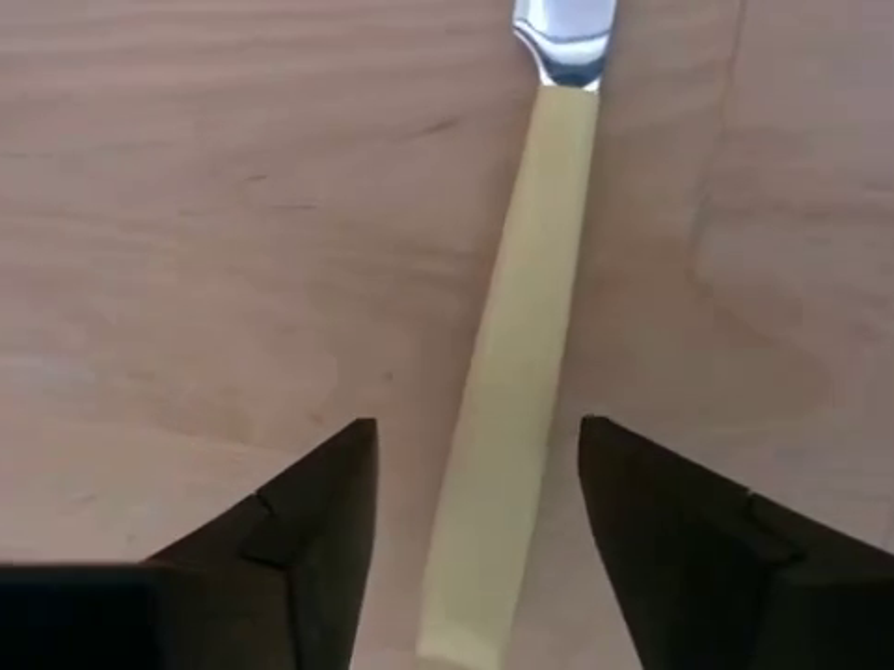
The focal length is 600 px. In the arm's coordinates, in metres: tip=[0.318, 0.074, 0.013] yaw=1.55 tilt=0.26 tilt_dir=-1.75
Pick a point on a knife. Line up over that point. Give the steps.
Knife: at (487, 505)
Spot straight below the gripper: (484, 420)
Error right in the image ≈ 0.002 m
Error up in the image ≈ -0.017 m
Image right, in the arm's axes = (cos(yaw), sin(yaw)) = (cos(1.55), sin(1.55)) = (0.021, 1.000)
Image up, in the arm's axes = (-sin(yaw), cos(yaw)) = (-1.000, 0.021)
Move = error right × image right + error up × image up = 0.002 × (0.021, 1.000) + (-0.017) × (-1.000, 0.021) = (0.017, 0.002) m
Goal = tip + move = (0.318, 0.074) + (0.017, 0.002) = (0.335, 0.076) m
Distance to move = √(0.017² + 0.002²) = 0.017 m
Lined up before the move (within 0.02 m)? 0.017 < 0.02, so yes
